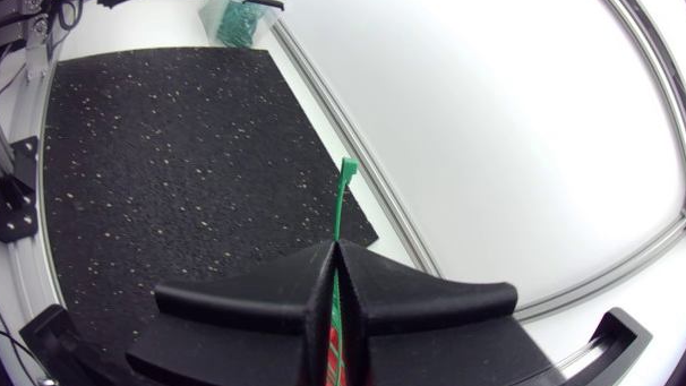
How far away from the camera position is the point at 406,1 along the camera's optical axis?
484mm

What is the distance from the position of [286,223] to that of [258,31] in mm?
507

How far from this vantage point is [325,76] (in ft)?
2.30

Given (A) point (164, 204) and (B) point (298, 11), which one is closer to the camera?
(A) point (164, 204)

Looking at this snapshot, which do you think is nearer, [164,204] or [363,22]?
[164,204]

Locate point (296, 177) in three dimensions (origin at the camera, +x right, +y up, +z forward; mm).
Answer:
(-93, 31, 502)

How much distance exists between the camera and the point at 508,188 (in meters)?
0.47

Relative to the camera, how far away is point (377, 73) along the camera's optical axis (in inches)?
23.54

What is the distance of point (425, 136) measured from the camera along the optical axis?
56.9 centimetres

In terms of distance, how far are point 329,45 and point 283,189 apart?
1.538 ft

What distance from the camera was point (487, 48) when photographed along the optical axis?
1.358 feet

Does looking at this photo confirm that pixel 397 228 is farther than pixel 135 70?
Yes

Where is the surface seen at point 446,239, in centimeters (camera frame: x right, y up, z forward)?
(25.7, -11.8, 60.0)

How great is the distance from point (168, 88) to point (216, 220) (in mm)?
288

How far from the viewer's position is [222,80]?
0.49m

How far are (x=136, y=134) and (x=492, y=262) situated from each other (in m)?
0.78

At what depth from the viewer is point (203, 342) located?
3.3 cm

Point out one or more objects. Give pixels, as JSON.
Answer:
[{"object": "tie", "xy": [349, 168]}]
